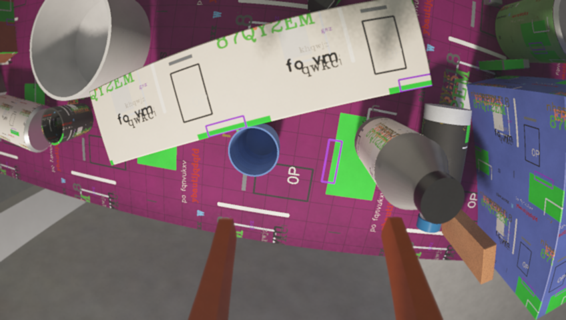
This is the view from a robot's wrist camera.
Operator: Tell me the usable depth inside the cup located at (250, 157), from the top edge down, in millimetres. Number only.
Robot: 53
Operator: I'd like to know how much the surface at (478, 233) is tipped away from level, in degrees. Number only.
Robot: 90
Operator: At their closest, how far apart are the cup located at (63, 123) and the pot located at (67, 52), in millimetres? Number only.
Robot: 21
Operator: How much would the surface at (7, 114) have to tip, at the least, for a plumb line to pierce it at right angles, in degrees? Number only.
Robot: 30
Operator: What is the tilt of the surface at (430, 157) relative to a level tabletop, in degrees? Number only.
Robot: 64
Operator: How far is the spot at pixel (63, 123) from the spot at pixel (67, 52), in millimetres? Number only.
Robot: 100
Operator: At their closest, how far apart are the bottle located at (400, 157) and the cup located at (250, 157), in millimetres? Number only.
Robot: 77
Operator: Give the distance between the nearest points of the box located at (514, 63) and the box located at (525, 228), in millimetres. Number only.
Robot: 10
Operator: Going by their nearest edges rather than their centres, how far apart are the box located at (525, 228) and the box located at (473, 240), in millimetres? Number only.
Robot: 41
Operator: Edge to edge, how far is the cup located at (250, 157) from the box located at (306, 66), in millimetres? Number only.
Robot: 7
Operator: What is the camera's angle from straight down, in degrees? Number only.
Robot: 16
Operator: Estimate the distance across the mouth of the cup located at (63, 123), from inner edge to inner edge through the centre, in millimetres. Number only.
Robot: 41
